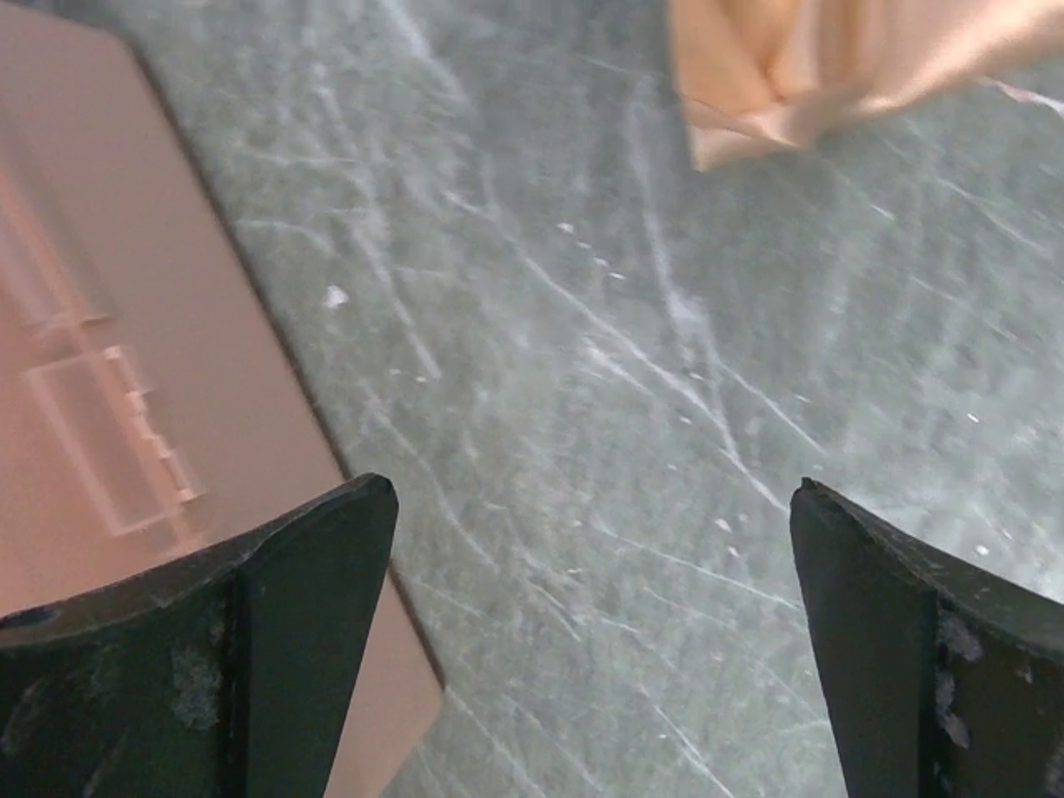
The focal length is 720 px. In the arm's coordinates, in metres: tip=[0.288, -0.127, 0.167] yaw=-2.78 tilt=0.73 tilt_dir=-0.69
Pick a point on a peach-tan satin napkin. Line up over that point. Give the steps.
Peach-tan satin napkin: pixel (793, 67)
Spot straight below the gripper: (760, 353)
Gap right in the image ≈ 0.014 m
Gap up in the image ≈ 0.099 m
Image right, in the arm's axes = (cos(yaw), sin(yaw)) = (cos(-2.78), sin(-2.78)) = (-0.935, -0.354)
Image up, in the arm's axes = (-sin(yaw), cos(yaw)) = (0.354, -0.935)
Move = gap right × image right + gap up × image up = 0.014 × (-0.935, -0.354) + 0.099 × (0.354, -0.935) = (0.022, -0.098) m
New position = tip + move = (0.288, -0.127) + (0.022, -0.098) = (0.310, -0.225) m
Length of the move = √(0.022² + (-0.098)²) = 0.100 m
Lined up to begin with (within 0.02 m)? 0.100 ≥ 0.02, so no
